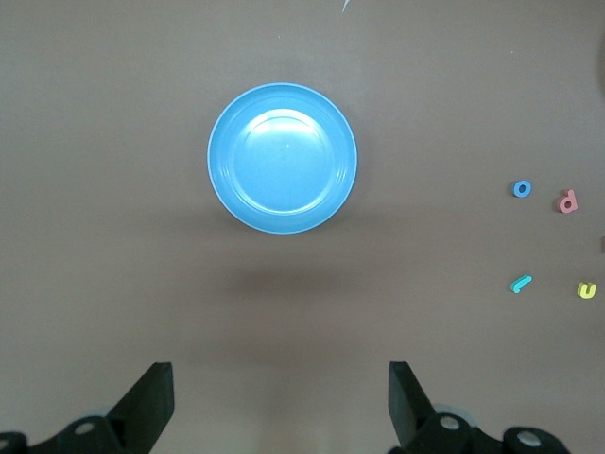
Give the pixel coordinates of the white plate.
not visible
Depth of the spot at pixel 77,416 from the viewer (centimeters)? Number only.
58.7
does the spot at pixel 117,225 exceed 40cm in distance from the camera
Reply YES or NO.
YES
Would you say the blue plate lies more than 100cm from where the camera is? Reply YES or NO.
NO
